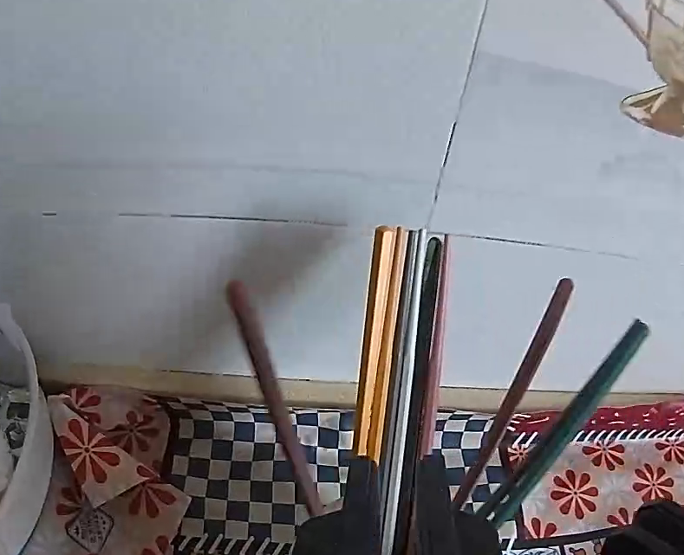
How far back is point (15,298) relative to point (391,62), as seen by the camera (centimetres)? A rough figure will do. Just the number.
9
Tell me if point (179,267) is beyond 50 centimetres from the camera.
No
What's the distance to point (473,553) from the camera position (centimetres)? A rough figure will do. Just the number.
8
